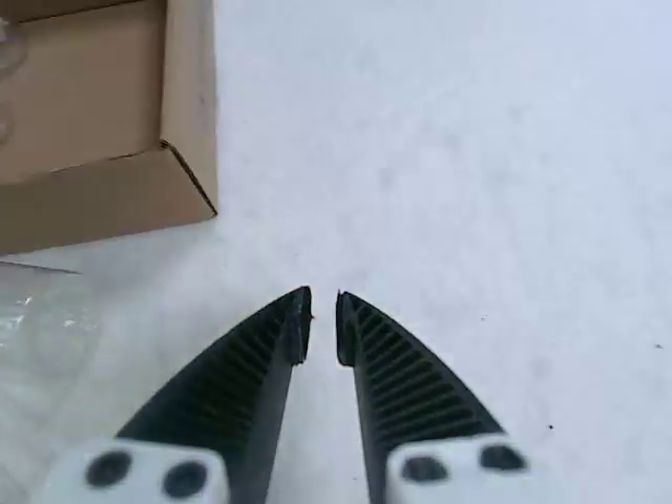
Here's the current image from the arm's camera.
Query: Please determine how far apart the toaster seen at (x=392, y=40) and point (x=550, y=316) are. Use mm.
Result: I can't spot any toaster.
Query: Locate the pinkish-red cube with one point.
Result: I can't tell, because I don't see any pinkish-red cube.
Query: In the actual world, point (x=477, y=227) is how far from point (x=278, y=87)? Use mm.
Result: Somewhere around 125 mm.
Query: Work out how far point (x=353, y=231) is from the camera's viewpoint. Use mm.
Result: Its depth is about 210 mm.
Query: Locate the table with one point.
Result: (x=473, y=158)
